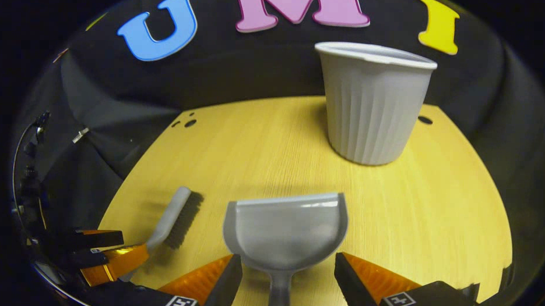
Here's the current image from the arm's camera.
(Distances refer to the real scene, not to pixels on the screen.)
distance from pixel (200, 79) to pixel (394, 89): 621 millimetres
pixel (200, 79) observed depth: 606 millimetres
pixel (160, 64)/pixel (178, 211) closer to camera: pixel (178, 211)
nearer item, pixel (165, 218) vs pixel (394, 89): pixel (394, 89)
depth reading for pixel (295, 84): 589 millimetres
Euclidean pixel (178, 211)–pixel (295, 84): 540 millimetres
pixel (165, 218) / pixel (184, 58) distance: 569 millimetres
